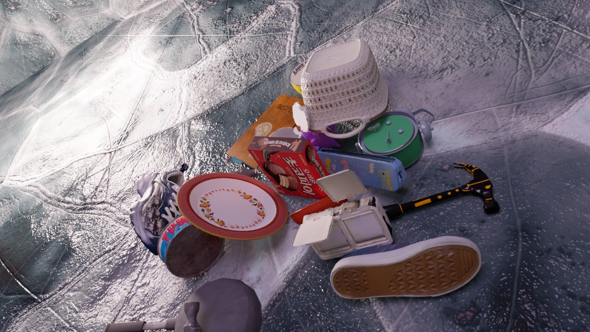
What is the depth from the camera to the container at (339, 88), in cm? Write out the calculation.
Opposite edges: (346, 41), (346, 138)
Real span across the line of sight ~ 21.5 cm
Span in the image = 138 - 41 = 97 px
Focal length ~ 420 px
Depth = focal length * real span / span in the image = 420 * 21.5 / 97 = 93.1 cm
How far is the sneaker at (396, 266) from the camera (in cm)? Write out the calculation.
Opposite edges: (332, 288), (481, 256)
Real span across the line of sight ~ 24.7 cm
Span in the image = sqrt((481 - 332)**2 + (288 - 256)**2) = 152 px
Depth = focal length * real span / span in the image = 420 * 24.7 / 152 = 68.2 cm
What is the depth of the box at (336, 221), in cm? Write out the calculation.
Opposite edges: (292, 244), (389, 219)
Real span across the line of sight ~ 16.7 cm
Span in the image = sqrt((389 - 292)**2 + (244 - 219)**2) = 100 px
Depth = focal length * real span / span in the image = 420 * 16.7 / 100 = 70.1 cm
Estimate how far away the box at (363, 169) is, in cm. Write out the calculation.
Opposite edges: (319, 157), (407, 175)
Real span across the line of sight ~ 17.9 cm
Span in the image = sqrt((407 - 319)**2 + (175 - 157)**2) = 90 px
Depth = focal length * real span / span in the image = 420 * 17.9 / 90 = 83.5 cm
